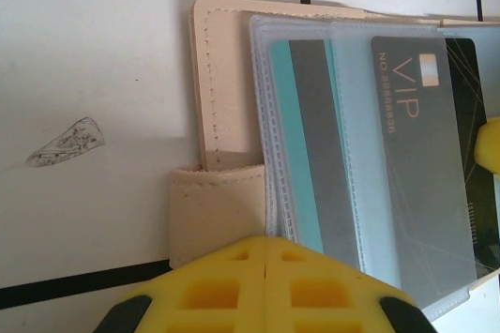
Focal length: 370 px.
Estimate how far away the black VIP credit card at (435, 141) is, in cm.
12.1
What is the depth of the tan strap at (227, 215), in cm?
8.6
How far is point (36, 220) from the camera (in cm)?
7.4
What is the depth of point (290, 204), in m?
0.092
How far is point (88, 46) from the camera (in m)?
0.082
